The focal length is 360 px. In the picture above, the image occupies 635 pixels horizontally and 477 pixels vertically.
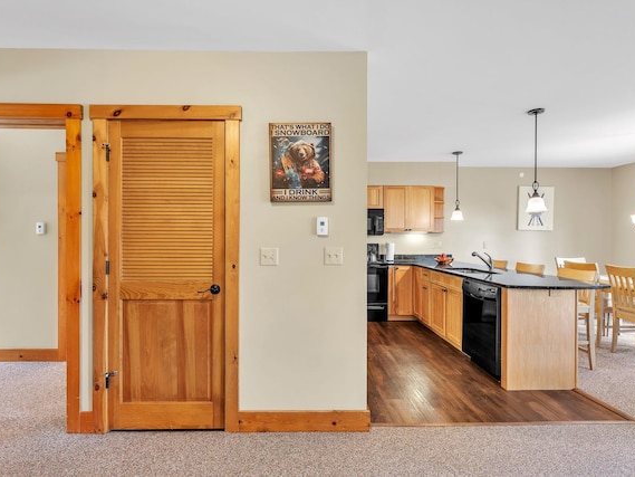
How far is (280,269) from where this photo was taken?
234 cm

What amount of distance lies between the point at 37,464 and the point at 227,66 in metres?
2.60

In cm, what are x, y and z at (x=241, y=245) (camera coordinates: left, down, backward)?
(50, 4, -232)

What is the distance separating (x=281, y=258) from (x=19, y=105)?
1933 millimetres

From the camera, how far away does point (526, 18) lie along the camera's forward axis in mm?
2107

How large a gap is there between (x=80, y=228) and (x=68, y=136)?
0.59 m

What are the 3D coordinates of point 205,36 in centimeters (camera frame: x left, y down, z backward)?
(68, -123, -216)

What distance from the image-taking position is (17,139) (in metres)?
3.46

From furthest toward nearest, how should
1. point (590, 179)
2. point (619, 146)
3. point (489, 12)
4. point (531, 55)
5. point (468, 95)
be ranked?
point (590, 179)
point (619, 146)
point (468, 95)
point (531, 55)
point (489, 12)

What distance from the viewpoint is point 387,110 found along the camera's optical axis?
3.59 metres

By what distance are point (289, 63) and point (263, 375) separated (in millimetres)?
2042

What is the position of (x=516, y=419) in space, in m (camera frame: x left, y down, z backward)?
(-1.37, 1.25, -2.51)

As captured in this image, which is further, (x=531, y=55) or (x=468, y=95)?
(x=468, y=95)

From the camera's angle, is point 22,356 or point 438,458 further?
point 22,356

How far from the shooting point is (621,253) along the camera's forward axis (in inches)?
245

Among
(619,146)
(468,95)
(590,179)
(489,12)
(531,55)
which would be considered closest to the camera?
(489,12)

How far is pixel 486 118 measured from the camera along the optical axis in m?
3.88

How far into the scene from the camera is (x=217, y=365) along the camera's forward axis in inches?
91.4

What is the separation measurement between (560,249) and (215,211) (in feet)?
21.1

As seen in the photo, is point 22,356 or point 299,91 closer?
point 299,91

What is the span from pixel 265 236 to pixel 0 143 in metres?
3.12

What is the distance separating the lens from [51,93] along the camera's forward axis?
226 centimetres

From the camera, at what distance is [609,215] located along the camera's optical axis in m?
6.43
